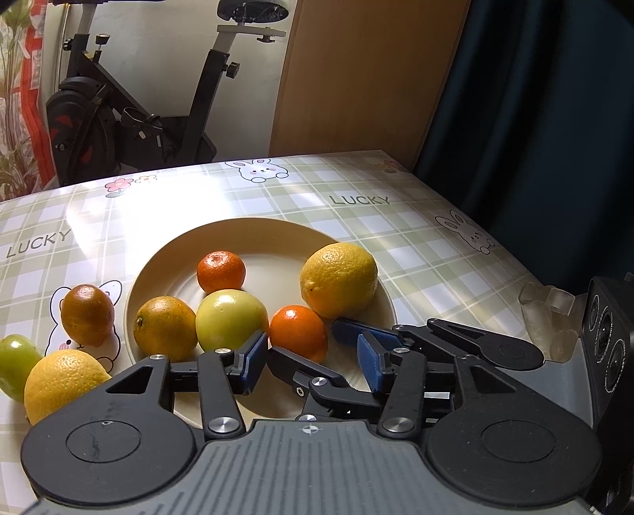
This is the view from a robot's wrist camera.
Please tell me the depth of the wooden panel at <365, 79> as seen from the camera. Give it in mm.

471

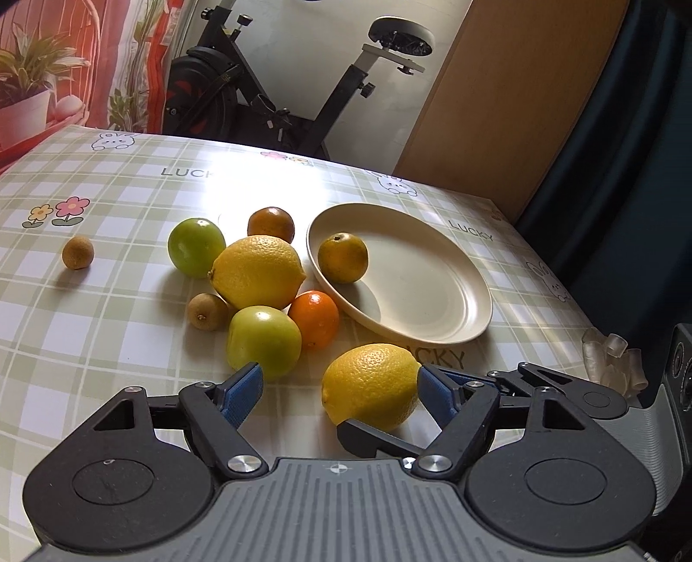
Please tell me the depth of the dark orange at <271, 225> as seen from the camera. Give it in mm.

262

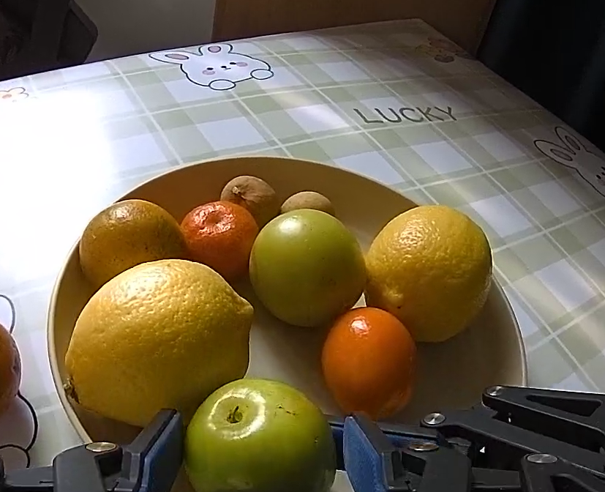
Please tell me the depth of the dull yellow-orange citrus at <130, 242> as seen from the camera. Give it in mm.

199

